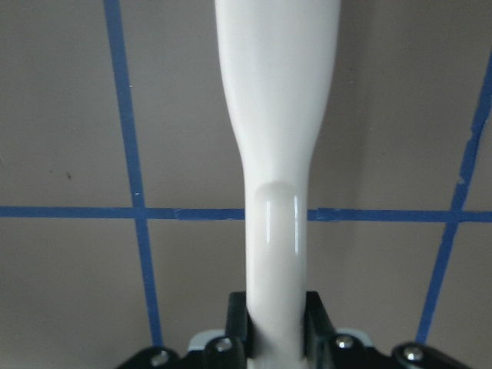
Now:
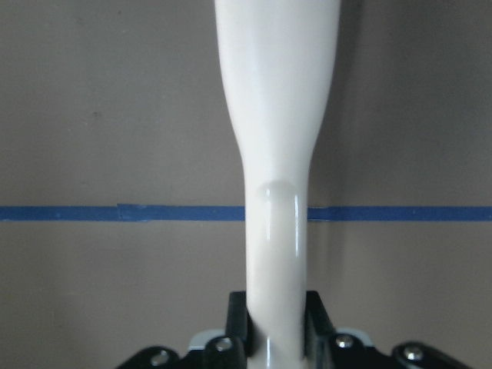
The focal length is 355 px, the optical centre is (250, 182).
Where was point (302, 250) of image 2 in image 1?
moved
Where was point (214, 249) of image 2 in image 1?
[387, 243]
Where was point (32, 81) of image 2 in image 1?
hidden
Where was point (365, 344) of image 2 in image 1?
on the gripper
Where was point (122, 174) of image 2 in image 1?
[329, 186]
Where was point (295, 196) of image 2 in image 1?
moved
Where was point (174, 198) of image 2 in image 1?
[365, 204]
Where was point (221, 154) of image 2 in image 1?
[408, 171]
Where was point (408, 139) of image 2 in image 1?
out of view
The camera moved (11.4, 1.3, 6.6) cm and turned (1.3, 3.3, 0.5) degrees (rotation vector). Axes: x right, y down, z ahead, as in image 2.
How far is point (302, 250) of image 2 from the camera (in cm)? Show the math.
Match in image 1: it moved, so can't triangulate
Depth by eye: about 13.2 cm
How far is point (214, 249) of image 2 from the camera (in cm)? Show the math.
Match in image 1: (387, 243)
Lens distortion: small
With the camera's turn undone = (387, 243) rotated by (-1.3, -3.3, -0.5) degrees = (365, 249)
Parallax in x = 365 - 214 = 151 px
Pixels from centre = 365 - 250 = 115 px
Depth = (focal length * move right - pixels from centre * move ahead) / parallax = (355 * 11.4 - 115 * 6.6) / 151 = (4047 - 759) / 151 = 3288 / 151 = 21.8 cm
